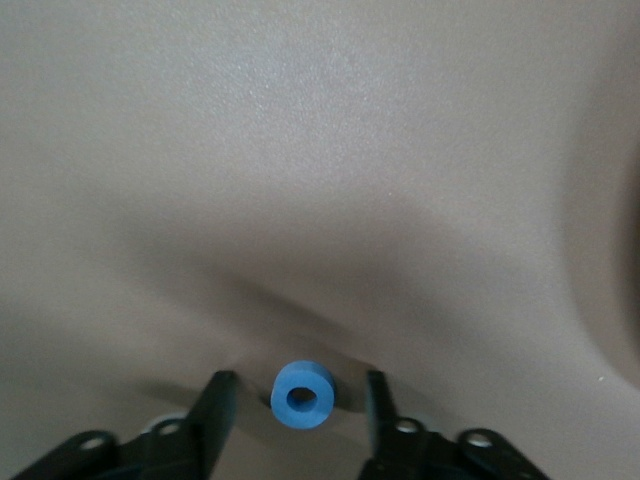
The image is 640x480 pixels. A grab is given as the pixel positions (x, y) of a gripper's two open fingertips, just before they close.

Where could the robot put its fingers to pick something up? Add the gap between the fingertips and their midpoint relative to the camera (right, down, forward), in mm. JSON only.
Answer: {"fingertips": [[245, 386], [362, 392]], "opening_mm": 46, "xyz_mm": [-7, 57, 153]}

